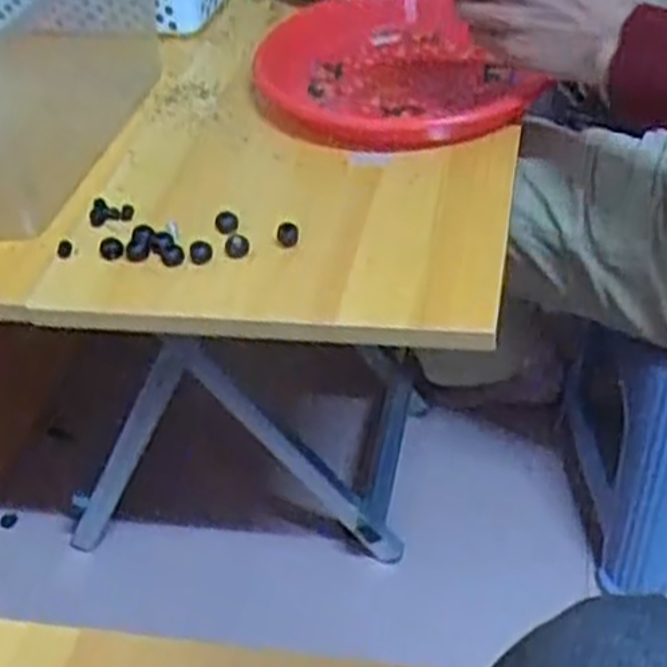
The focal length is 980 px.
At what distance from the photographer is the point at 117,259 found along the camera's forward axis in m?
0.67

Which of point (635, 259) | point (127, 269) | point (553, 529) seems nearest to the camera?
point (127, 269)

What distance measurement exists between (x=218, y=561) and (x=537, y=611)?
1.188ft

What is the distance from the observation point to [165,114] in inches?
31.77

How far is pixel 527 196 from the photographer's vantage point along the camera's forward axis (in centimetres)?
78.5

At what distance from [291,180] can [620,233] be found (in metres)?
0.26

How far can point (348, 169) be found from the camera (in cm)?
71.2

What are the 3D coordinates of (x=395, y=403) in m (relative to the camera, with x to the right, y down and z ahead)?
(0.075, 0.084, 1.173)

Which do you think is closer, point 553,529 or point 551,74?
point 551,74

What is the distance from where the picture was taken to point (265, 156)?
0.75 metres

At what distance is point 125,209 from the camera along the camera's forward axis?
69.4 centimetres

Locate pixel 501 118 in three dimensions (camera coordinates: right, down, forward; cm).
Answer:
(12.4, -15.8, 71.9)

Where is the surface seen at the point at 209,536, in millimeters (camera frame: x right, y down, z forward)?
(-138, 227, 1112)

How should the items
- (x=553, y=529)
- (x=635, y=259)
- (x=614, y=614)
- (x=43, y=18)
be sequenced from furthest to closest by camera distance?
(x=553, y=529) > (x=43, y=18) > (x=635, y=259) > (x=614, y=614)

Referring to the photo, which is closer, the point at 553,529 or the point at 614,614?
the point at 614,614

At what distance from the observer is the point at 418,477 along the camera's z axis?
1.09 m

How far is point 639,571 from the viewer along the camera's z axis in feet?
3.18

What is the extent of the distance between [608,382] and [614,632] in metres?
0.52

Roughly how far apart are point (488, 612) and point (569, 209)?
0.51 meters

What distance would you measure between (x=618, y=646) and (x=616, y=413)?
539 millimetres

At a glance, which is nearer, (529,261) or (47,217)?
(47,217)

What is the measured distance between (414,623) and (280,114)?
24.36 inches

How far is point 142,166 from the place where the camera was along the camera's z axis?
2.482 ft
